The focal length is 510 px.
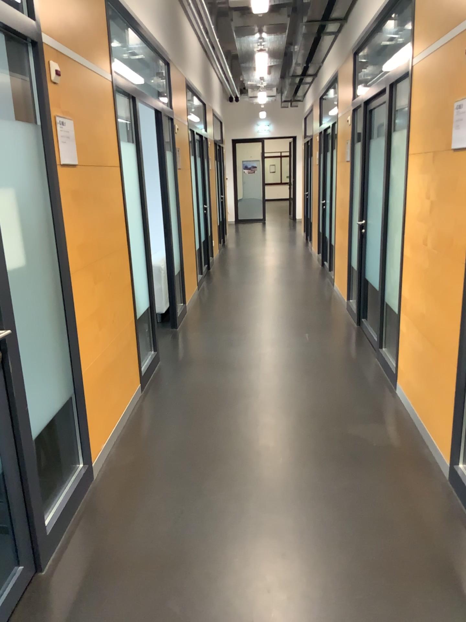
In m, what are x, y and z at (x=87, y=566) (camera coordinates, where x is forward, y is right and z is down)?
(2.07, -0.58, 1.05)

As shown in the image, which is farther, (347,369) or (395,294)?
(347,369)

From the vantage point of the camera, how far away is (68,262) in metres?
2.40

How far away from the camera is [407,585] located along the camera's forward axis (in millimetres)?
1925

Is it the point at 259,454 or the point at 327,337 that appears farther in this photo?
the point at 327,337

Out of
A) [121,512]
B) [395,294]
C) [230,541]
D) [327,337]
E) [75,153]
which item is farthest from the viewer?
[327,337]

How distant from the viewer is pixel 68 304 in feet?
7.82

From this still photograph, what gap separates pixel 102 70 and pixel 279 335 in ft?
9.25

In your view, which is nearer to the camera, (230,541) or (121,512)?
(230,541)

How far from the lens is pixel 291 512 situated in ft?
7.71

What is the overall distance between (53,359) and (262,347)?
2.53 metres

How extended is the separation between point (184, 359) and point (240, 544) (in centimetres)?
231

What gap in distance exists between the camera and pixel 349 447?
113 inches

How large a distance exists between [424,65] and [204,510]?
2.42 m

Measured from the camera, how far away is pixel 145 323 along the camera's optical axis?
428 centimetres

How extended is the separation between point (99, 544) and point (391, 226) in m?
2.77

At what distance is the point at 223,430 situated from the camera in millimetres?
3137

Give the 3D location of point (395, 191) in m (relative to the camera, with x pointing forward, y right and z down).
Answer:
(3.58, 1.14, -0.78)

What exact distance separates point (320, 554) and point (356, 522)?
10.5 inches

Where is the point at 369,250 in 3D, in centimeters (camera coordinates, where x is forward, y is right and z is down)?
(425, 113, -45)

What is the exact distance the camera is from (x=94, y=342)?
2748 mm

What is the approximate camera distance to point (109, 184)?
297 centimetres

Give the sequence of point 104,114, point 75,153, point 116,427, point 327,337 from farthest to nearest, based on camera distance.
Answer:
point 327,337 > point 116,427 > point 104,114 > point 75,153
